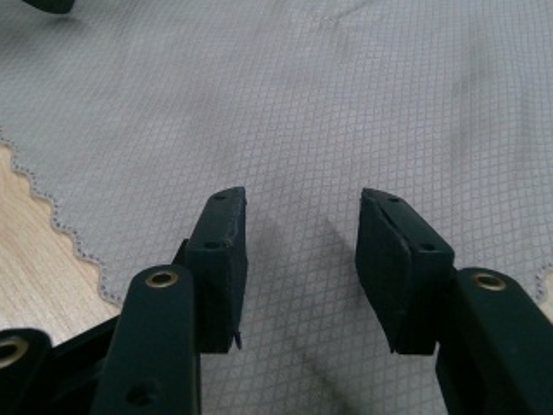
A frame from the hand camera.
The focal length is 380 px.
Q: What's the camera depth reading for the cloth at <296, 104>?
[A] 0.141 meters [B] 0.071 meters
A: A
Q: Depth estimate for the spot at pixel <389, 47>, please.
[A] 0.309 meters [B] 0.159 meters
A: B
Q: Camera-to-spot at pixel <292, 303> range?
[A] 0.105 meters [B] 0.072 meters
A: A
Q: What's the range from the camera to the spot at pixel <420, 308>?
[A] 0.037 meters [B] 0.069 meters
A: B
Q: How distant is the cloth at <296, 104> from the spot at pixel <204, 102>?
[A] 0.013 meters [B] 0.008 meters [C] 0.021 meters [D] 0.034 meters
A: D
